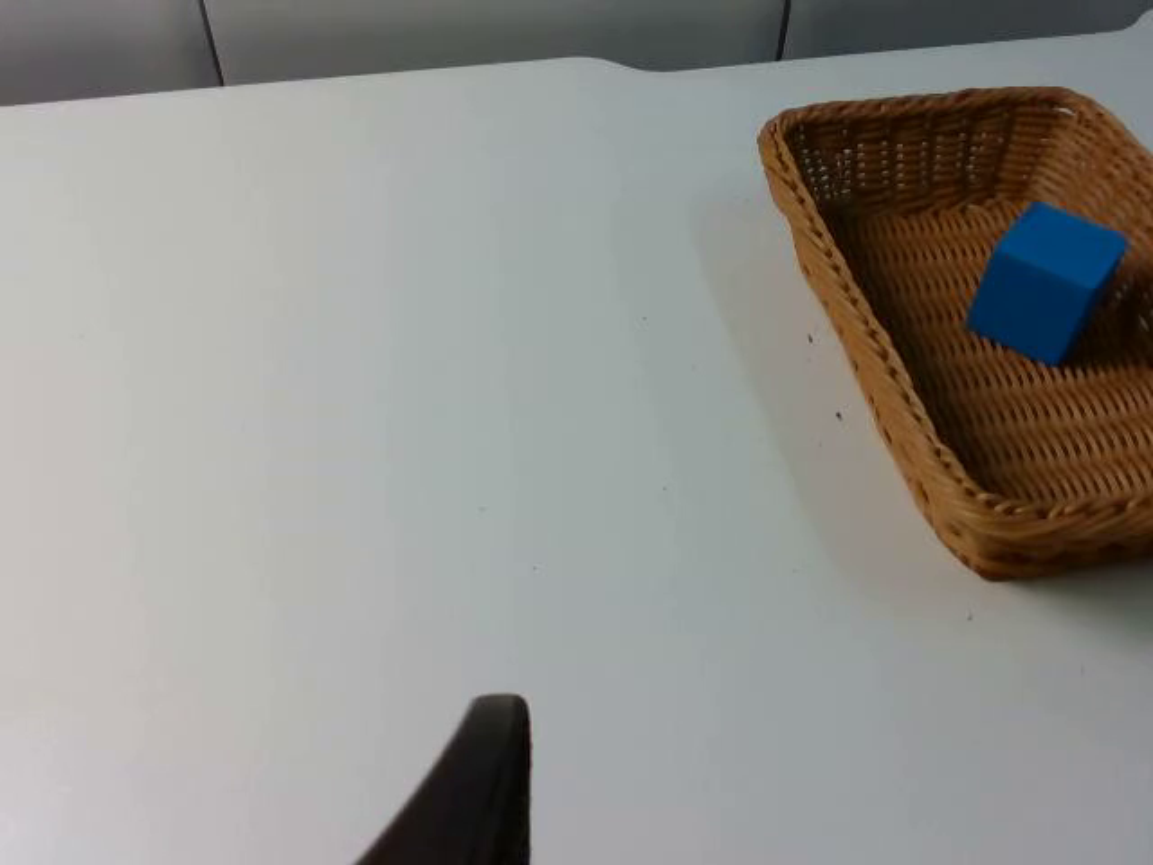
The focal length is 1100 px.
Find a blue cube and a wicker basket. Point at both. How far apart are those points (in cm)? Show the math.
Blue cube: at (1051, 269), depth ~ 51.9 cm
Wicker basket: at (1022, 458), depth ~ 51.2 cm
Offset in the image plane ~ 9.0 cm
Depth offset = 51.9 - 51.2 = 0.7 cm
Straight-line distance = sqrt(offset in the image plane**2 + depth offset**2) = sqrt(9.0**2 + 0.7**2) = 9.0 cm
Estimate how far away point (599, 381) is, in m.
0.558
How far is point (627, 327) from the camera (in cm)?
58.5
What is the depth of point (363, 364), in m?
0.564
